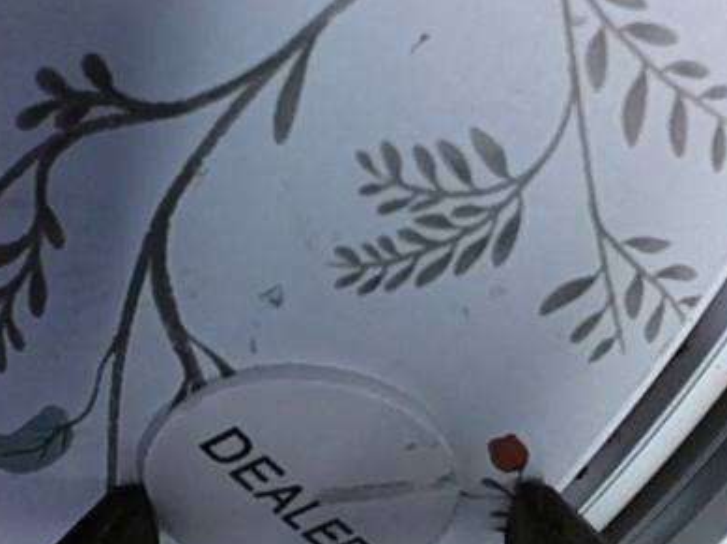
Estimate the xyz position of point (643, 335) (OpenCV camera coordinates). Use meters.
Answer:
(0.039, 0.010, 0.084)

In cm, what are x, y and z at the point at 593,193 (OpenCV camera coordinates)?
(2.8, -0.9, 7.4)

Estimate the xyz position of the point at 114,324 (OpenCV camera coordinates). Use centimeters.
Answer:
(-3.3, 0.7, 8.0)

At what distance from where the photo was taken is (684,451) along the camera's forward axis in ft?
0.400

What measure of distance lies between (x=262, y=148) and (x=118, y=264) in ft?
0.079

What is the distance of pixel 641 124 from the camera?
0.229 feet

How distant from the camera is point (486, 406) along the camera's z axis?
0.088 meters

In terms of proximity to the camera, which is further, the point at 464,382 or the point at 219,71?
the point at 464,382

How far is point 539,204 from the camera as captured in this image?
74 millimetres

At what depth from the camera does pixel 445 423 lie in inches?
3.52

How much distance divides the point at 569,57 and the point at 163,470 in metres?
0.080

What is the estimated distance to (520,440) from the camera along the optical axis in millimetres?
92

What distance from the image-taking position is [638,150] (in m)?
0.071

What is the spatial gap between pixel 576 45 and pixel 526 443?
2.27 inches

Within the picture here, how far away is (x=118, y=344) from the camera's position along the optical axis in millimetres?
81

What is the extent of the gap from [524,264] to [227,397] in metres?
0.043

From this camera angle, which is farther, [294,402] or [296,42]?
[294,402]

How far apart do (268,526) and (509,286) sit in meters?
0.054

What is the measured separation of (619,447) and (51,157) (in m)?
0.116

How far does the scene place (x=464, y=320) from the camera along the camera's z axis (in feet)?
0.266
